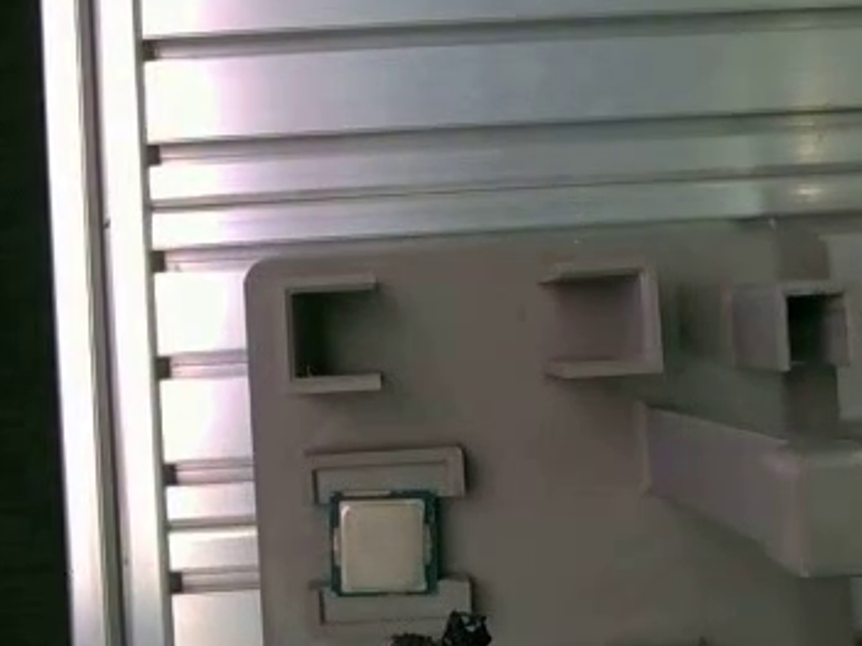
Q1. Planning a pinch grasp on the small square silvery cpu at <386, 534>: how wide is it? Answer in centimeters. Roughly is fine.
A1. 4 cm

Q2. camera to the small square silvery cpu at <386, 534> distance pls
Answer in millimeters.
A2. 344 mm

